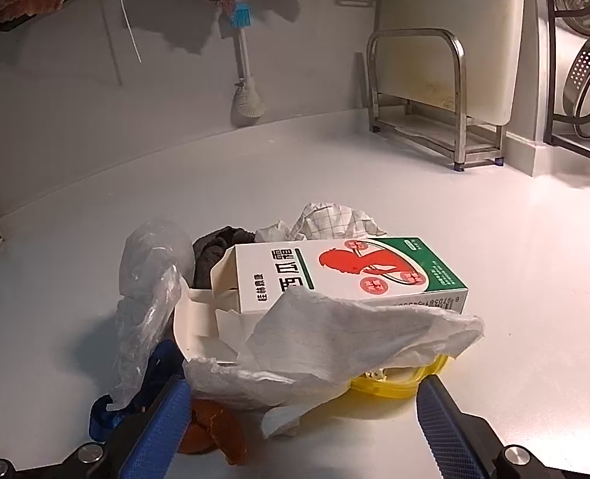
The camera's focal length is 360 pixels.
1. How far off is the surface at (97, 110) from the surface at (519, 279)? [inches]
22
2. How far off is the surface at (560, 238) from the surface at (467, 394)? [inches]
8
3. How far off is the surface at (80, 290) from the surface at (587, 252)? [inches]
17
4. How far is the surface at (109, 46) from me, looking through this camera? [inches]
16
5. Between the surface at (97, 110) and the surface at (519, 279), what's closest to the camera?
surface at (519, 279)
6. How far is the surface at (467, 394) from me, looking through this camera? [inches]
6
